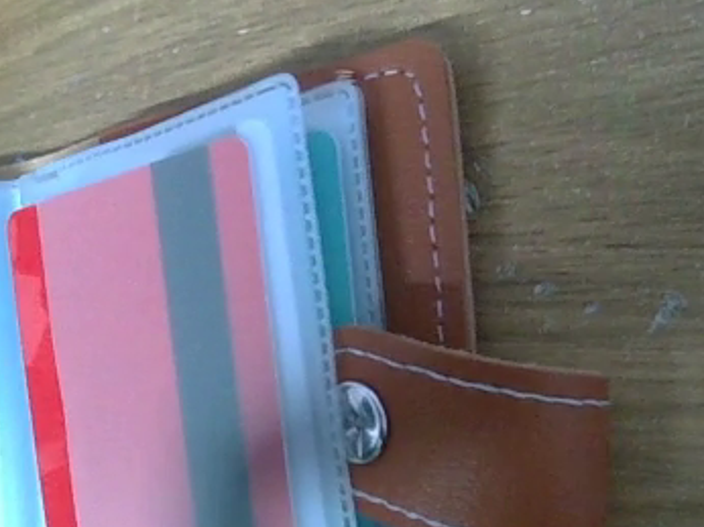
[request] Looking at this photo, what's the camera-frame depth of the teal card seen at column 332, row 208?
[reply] 0.096m
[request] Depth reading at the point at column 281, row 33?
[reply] 0.115m
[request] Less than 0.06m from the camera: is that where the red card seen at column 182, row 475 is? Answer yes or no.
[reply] No
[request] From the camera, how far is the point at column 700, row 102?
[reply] 0.087m
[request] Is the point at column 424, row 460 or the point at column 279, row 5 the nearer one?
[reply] The point at column 424, row 460
